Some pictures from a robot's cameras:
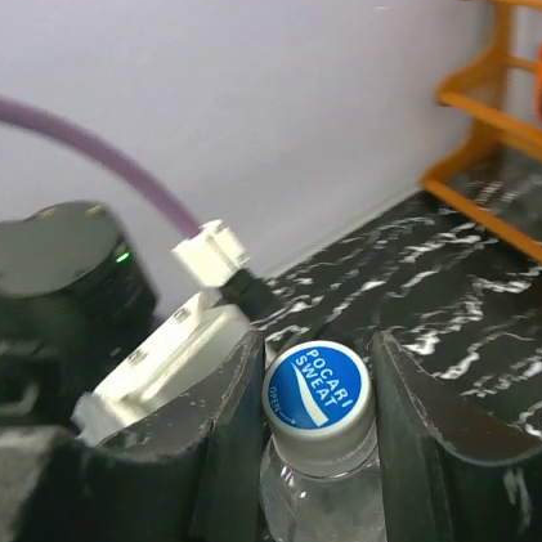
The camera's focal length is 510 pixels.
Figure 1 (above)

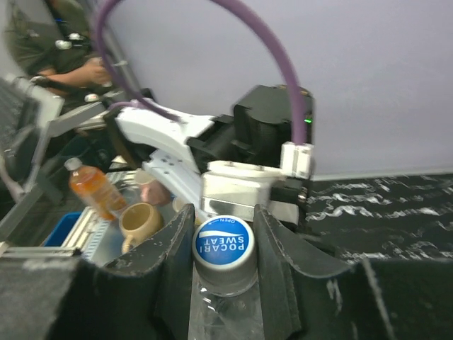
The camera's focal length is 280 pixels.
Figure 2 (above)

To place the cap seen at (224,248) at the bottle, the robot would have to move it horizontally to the left in the image.
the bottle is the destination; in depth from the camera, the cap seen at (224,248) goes farther
